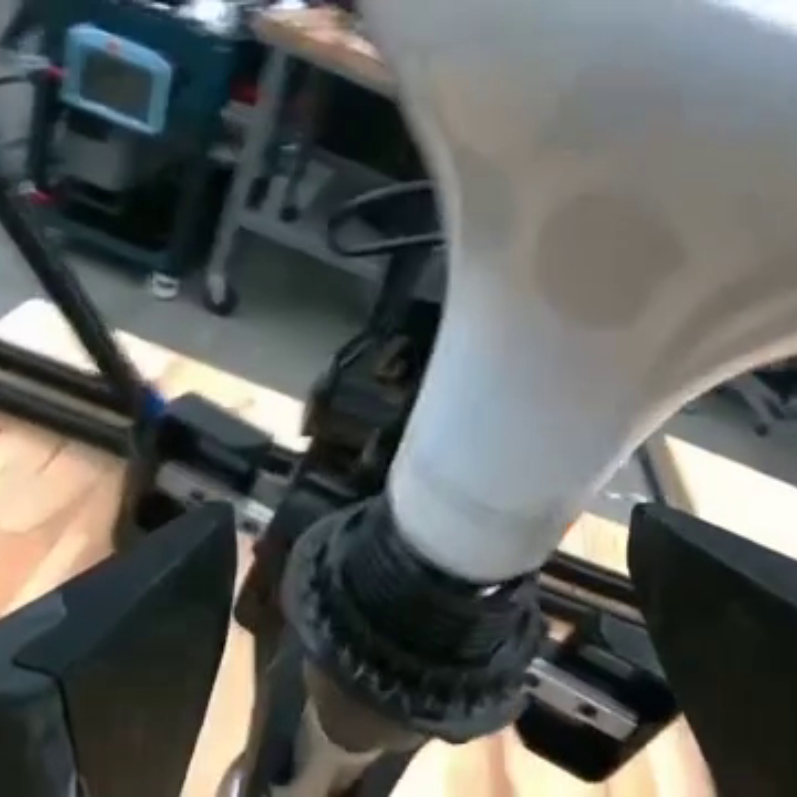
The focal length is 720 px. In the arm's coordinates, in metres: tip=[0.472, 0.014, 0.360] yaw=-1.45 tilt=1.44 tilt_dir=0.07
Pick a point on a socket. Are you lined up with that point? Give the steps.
Socket: pixel (395, 632)
Going straight down, the gripper lands at: (436, 523)
Offset right in the image ≈ 0.005 m, ignoring height (the point only appears left of the landing spot because of the viewpoint)
Offset up in the image ≈ 0.007 m, ignoring height (the point only appears below the landing spot because of the viewpoint)
Image right, in the arm's axes = (cos(yaw), sin(yaw)) = (cos(-1.45), sin(-1.45)) = (0.121, -0.993)
Image up, in the arm's axes = (-sin(yaw), cos(yaw)) = (0.993, 0.121)
Move = offset right · image right + offset up · image up = 0.005 · (0.121, -0.993) + 0.007 · (0.993, 0.121) = (0.008, -0.004) m
Target = tip + move = (0.472, 0.014) + (0.008, -0.004) = (0.480, 0.010) m
Length of the move = √(0.008² + (-0.004)²) = 0.009 m
Lined up (within 0.02 m)? 0.009 < 0.02, so yes
